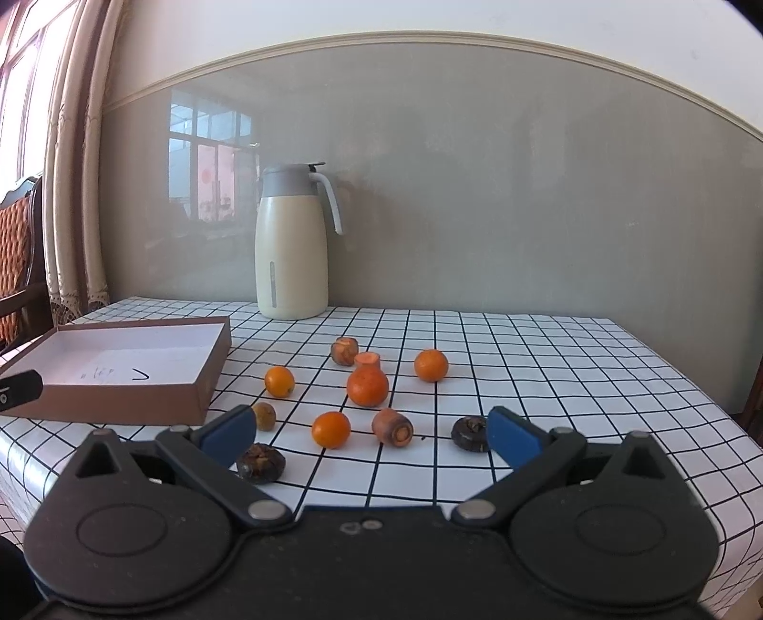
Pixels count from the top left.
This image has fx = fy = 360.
### Determine the physical width of the cream thermos jug. A rough figure will do. Tell me briefly.
Width-wise, the cream thermos jug comes in at 129 mm.

### Please tell me the depth of the box as seen from the camera. A rough figure will do. Tell me briefly.
From the lens, the box is about 361 mm away.

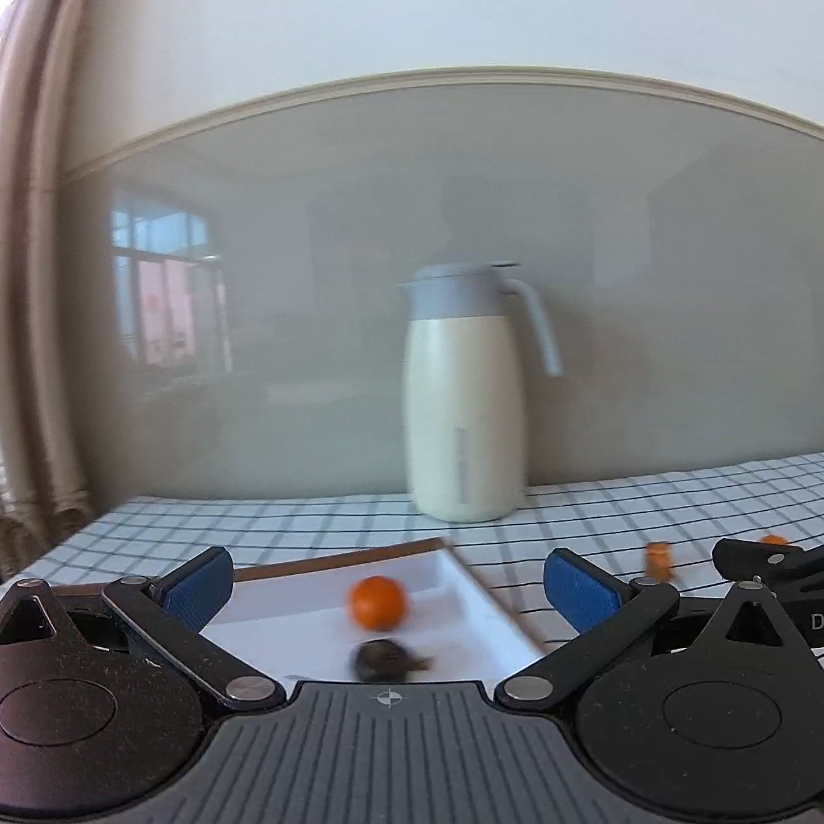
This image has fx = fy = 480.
### Please tell me the depth of the grey lid as seen from the camera. A rough figure will do. Use a full sentence.
From the lens, the grey lid is about 460 mm away.

